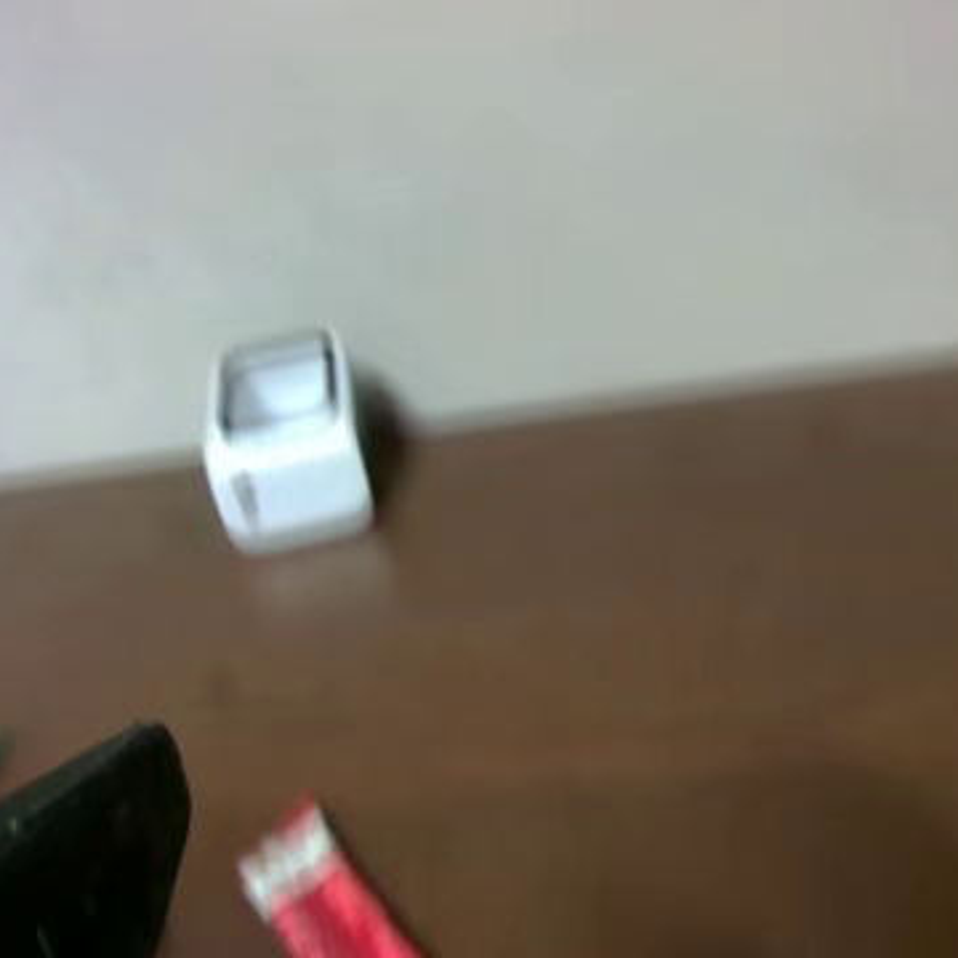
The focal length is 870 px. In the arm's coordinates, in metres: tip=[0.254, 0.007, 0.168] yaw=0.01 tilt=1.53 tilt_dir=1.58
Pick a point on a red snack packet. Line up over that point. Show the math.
Red snack packet: at (307, 892)
Going straight down, the gripper lands: below the picture
Error right in the picture ~ -0.130 m
Error up in the picture ~ 0.125 m
Picture right, in the arm's axes = (cos(yaw), sin(yaw)) = (cos(0.01), sin(0.01)) = (1.000, 0.010)
Picture up, in the arm's axes = (-sin(yaw), cos(yaw)) = (-0.010, 1.000)
Move = error right * picture right + error up * picture up = -0.130 * (1.000, 0.010) + 0.125 * (-0.010, 1.000) = (-0.131, 0.124) m
Goal = tip + move = (0.254, 0.007) + (-0.131, 0.124) = (0.123, 0.131) m
Distance to move = sqrt((-0.131)**2 + 0.124**2) = 0.180 m
Lined up to begin with (within 0.02 m)? 0.180 >= 0.02, so no
